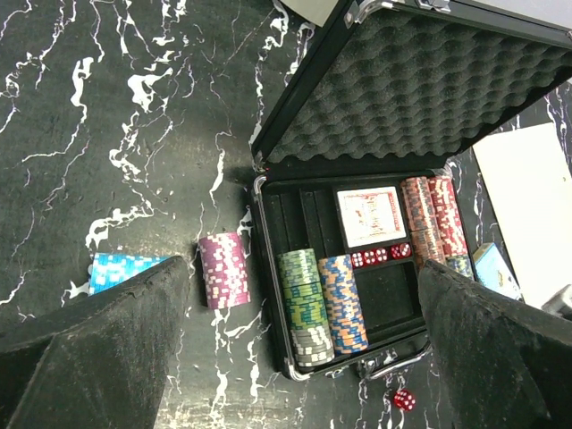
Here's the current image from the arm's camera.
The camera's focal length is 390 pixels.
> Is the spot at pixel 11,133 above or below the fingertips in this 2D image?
above
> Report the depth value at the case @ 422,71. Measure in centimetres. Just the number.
33.3
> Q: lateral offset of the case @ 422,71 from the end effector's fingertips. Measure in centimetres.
10.1 right
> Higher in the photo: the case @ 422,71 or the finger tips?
the case @ 422,71
